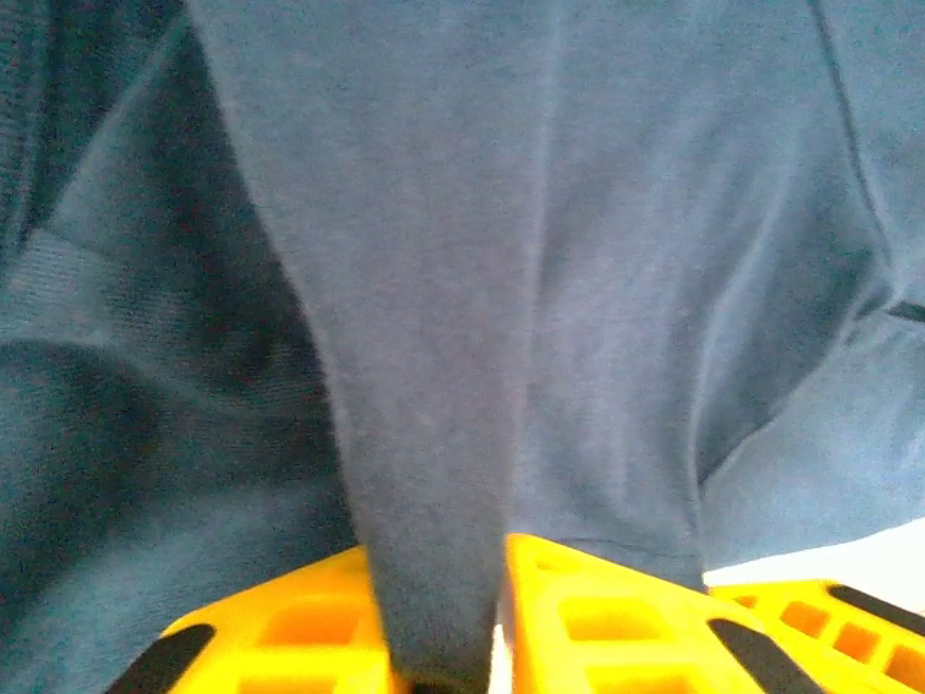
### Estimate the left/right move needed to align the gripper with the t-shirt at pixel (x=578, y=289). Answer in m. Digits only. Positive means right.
0.027

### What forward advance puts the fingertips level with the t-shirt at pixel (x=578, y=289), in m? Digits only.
0.049

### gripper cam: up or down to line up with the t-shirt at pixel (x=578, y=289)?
up

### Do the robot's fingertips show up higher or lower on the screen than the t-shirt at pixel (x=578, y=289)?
lower

